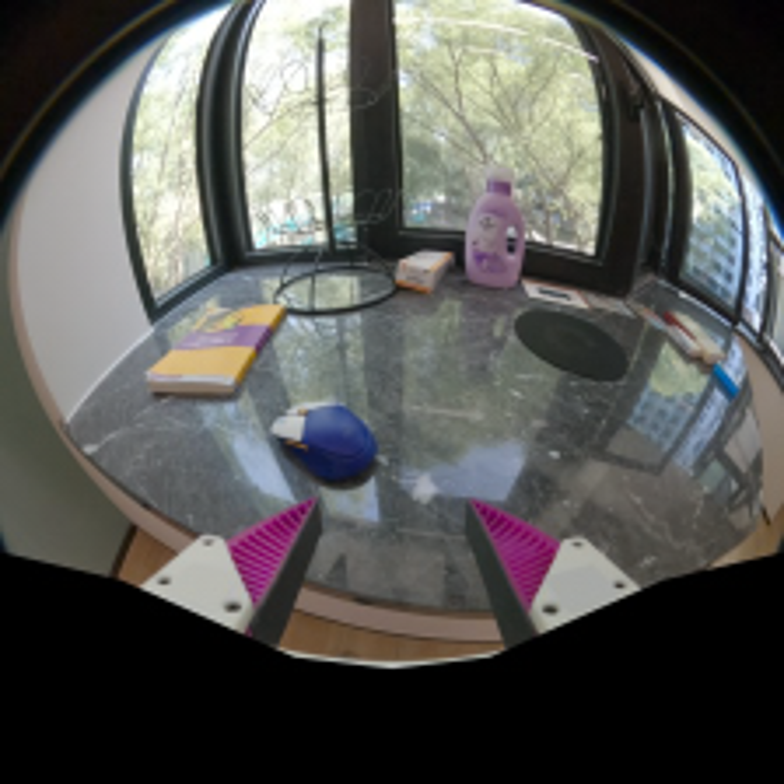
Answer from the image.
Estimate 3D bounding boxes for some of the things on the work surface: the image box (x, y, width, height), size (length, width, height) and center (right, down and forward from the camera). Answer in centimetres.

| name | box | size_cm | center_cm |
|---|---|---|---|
| blue computer mouse | [273, 402, 105, 81] | [9.5, 5.5, 4.0] | [-6.4, 4.5, 27.3] |

